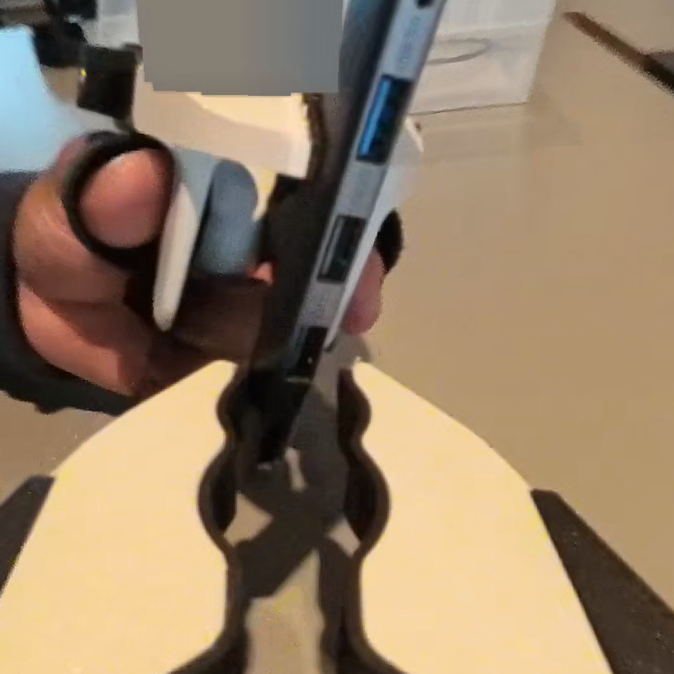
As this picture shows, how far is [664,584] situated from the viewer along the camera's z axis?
20.2 centimetres

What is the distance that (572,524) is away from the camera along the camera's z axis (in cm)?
9.0

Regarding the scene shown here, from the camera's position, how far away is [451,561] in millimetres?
82

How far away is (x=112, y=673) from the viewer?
63 millimetres

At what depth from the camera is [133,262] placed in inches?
7.50

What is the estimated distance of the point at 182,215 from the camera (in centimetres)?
14.3

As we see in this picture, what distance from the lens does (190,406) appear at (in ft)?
0.355
